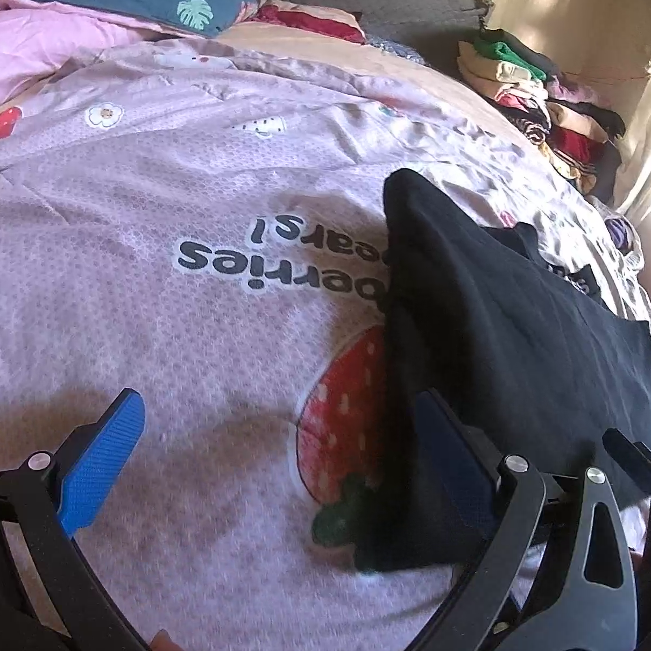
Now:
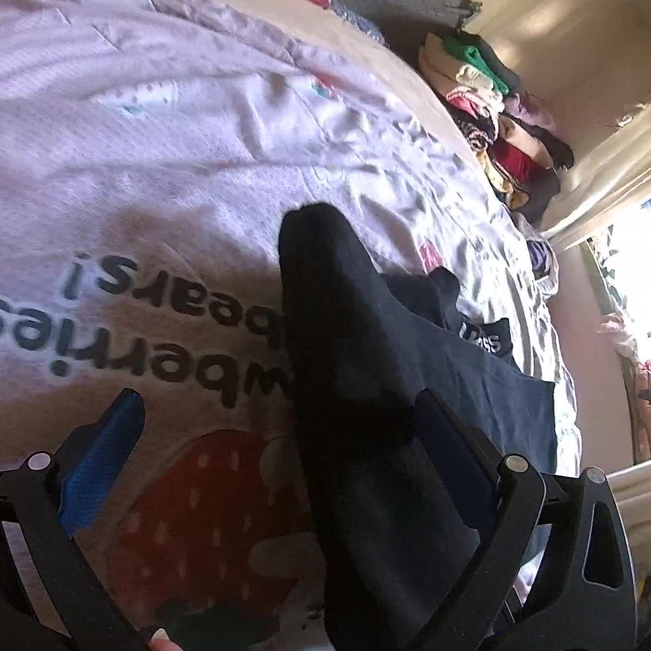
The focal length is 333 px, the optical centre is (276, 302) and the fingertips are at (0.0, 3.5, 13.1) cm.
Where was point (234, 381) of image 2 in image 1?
[383, 295]
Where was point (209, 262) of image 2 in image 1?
[347, 222]
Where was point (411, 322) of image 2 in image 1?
[500, 249]
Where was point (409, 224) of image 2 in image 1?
[486, 197]
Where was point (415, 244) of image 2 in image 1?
[495, 212]
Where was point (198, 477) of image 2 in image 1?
[369, 360]
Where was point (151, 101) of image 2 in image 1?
[269, 129]
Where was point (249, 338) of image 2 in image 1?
[387, 269]
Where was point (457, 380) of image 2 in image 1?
[551, 299]
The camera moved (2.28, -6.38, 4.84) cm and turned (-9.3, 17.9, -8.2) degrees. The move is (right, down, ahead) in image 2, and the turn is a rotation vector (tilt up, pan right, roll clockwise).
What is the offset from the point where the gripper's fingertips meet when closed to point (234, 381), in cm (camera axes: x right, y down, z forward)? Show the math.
Same point in image 1: (383, 295)
Lens distortion: small
Corrected for the turn = (383, 295) rotated by (9.3, -17.9, 8.2) degrees = (280, 249)
Disparity in y = 249 - 381 = -132 px
Pixels from centre = 249 - 302 = -53 px
Depth = (focal length * move down - pixels from centre * move ahead) / disparity = (333 * (-6.38) - (-53) * 4.84) / (-132) = (-2124.54 - (-256.52)) / (-132) = -1868.02 / (-132) = 14.2 cm
Right of the camera = (x - centre x) * depth / focal length = (234 - 276) * 14.2 / 333 = -1.8 cm
Down from the camera = (y - centre y) * depth / focal length = (381 - 302) * 14.2 / 333 = 3.4 cm
Offset = (right, down, depth) - fingertips = (-1.8, 3.4, 14.2) - (0.0, 3.5, 13.1) = (-1.8, -0.1, 1.1) cm
If I closed now, would that point be between the fingertips? maybe
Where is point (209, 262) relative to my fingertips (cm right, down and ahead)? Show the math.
Same point in image 1: (347, 222)
Lens distortion: small
Corrected for the turn = (347, 222) rotated by (9.3, -17.9, 8.2) degrees = (258, 168)
Disparity in y = 168 - 262 = -94 px
Pixels from centre = 168 - 302 = -134 px
Depth = (focal length * move down - pixels from centre * move ahead) / disparity = (333 * (-6.38) - (-134) * 4.84) / (-94) = (-2124.54 - (-648.56)) / (-94) = -1475.98 / (-94) = 15.7 cm
Right of the camera = (x - centre x) * depth / focal length = (209 - 276) * 15.7 / 333 = -3.2 cm
Down from the camera = (y - centre y) * depth / focal length = (262 - 302) * 15.7 / 333 = -1.9 cm
Offset = (right, down, depth) - fingertips = (-3.2, -1.9, 15.7) - (0.0, 3.5, 13.1) = (-3.2, -5.4, 2.6) cm
If I closed now, would that point be between the fingertips? no
